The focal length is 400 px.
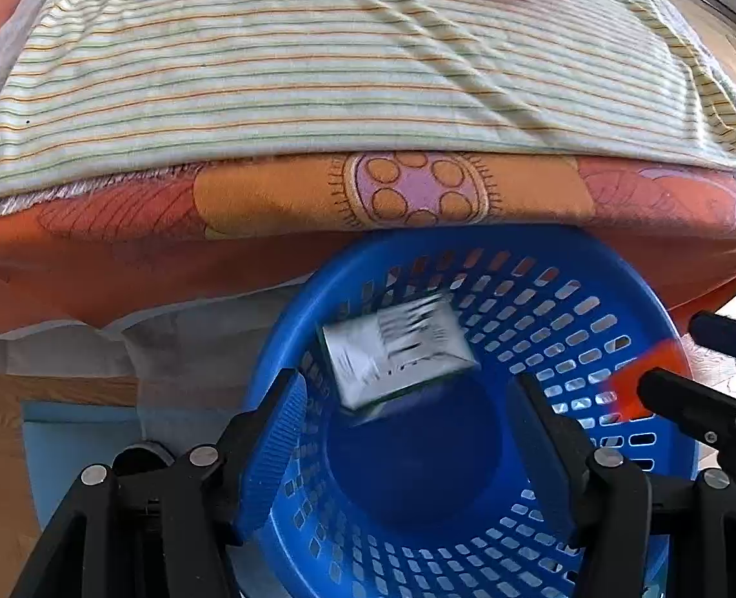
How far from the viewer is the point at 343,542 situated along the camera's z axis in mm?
209

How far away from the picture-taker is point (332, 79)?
0.130 metres

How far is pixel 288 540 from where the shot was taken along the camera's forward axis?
0.136m

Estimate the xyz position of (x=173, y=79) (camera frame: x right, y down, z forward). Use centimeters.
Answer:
(-7.7, -8.2, 12.3)

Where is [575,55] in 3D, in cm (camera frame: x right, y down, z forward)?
(10.4, -12.5, 15.5)

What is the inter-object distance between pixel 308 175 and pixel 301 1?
0.308ft

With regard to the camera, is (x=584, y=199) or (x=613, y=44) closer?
(x=584, y=199)

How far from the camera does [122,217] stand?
0.113 metres

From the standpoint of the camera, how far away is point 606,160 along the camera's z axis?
0.466 ft

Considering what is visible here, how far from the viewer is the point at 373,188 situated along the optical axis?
0.405ft

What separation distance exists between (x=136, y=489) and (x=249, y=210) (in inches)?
3.40

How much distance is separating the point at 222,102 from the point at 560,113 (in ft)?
0.442

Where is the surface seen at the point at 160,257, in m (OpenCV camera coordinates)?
(-0.076, -0.014, 0.131)

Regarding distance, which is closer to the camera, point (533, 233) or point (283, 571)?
point (283, 571)

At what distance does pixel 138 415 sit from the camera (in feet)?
1.171

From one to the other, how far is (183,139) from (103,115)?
0.042 metres

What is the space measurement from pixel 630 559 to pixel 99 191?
0.170 metres

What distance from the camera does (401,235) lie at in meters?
0.141

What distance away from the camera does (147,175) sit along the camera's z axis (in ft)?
0.381

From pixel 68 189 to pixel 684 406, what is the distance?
0.257 meters

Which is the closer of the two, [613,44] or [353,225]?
[353,225]
